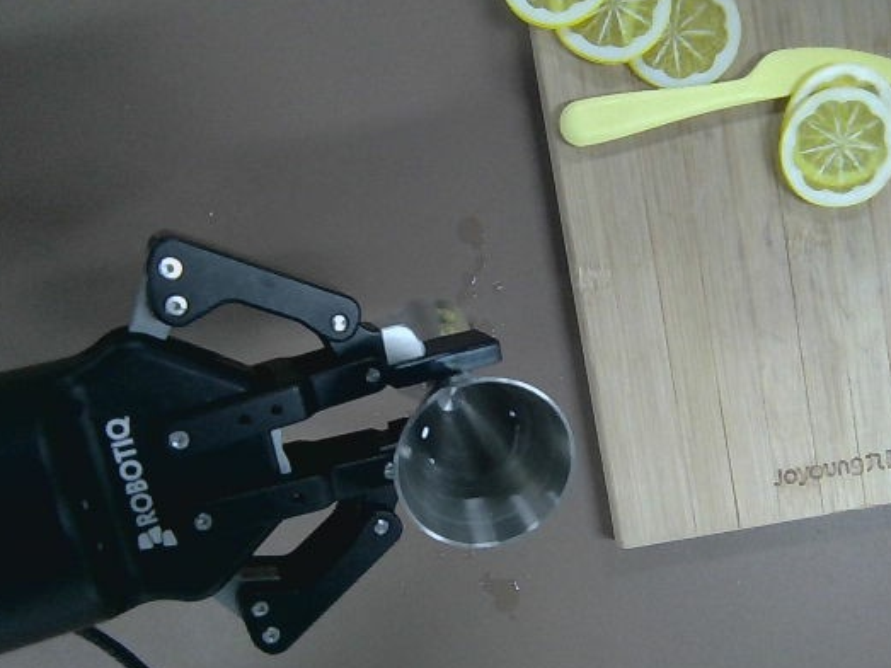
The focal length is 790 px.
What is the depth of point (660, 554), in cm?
43.4
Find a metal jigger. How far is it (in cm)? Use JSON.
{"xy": [484, 454], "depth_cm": 22.5}
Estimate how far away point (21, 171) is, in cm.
41.2
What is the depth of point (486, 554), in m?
0.434
